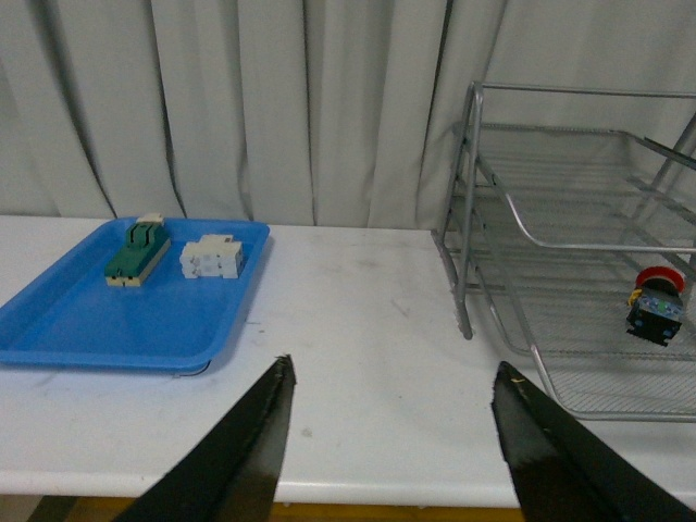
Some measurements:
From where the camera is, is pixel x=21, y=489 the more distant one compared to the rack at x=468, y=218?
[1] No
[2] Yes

[1] No

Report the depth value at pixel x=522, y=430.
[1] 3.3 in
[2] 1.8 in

[1] 3.3 in

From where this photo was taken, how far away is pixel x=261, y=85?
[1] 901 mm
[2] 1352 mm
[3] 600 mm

[3] 600 mm

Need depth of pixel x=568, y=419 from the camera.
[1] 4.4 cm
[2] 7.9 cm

[2] 7.9 cm

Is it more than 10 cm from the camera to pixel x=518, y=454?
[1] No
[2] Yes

[1] No

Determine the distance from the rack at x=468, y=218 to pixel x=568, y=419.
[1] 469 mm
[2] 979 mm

[1] 469 mm

